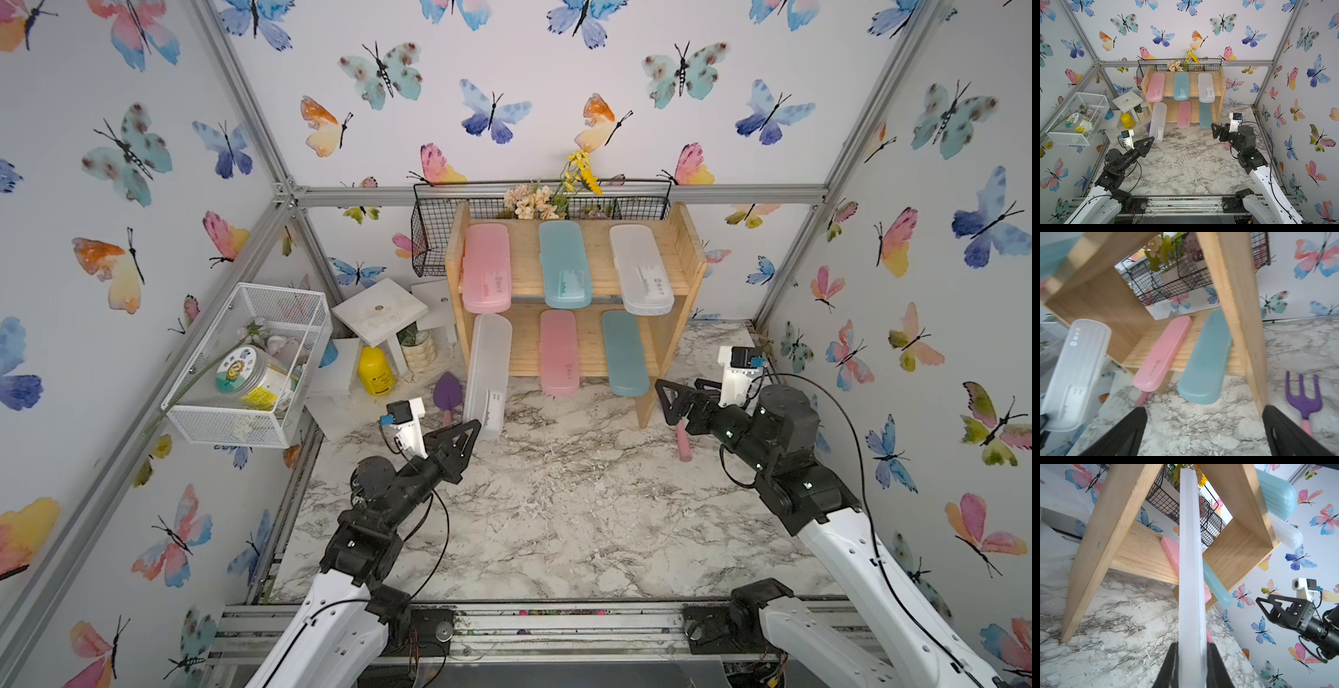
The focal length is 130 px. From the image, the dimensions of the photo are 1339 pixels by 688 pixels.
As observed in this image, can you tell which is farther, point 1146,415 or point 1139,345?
point 1139,345

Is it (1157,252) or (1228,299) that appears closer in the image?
(1228,299)

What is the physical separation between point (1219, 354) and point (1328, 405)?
0.974ft

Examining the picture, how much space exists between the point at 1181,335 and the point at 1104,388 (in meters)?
0.675

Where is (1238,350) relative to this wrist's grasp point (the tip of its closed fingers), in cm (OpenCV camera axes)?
(5.1, -4.3, 6.6)

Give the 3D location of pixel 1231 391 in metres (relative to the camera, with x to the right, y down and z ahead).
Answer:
(0.140, 0.147, 0.400)

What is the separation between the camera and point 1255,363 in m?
0.206

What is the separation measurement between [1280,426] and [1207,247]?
127 millimetres

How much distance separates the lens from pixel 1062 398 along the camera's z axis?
27.1 cm

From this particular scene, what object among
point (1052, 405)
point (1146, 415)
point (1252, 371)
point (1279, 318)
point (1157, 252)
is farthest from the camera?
point (1279, 318)

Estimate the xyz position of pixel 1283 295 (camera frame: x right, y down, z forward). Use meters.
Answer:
(0.363, -0.175, 0.448)

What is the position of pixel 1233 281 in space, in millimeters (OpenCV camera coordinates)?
(42, -55, 114)

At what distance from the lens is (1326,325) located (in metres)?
0.381

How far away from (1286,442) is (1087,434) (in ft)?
2.639

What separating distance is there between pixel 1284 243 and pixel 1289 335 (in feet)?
0.907

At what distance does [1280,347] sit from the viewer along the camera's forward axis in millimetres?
413

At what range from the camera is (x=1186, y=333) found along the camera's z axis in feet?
1.161

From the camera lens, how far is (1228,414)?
36.1 cm

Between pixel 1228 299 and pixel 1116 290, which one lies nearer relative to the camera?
pixel 1228 299

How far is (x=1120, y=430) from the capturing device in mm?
75

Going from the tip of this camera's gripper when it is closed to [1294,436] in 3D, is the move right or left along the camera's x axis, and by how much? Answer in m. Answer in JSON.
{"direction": "right", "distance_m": 0.044}

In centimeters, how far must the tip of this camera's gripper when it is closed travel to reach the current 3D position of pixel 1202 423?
34.0

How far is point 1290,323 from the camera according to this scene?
0.456 m

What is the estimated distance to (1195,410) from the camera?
1.385ft

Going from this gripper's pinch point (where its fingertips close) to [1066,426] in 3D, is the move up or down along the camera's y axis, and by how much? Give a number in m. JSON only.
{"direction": "down", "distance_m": 0.099}

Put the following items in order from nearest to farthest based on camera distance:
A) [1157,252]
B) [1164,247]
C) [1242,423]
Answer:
[1242,423] → [1164,247] → [1157,252]

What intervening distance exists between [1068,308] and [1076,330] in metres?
0.074
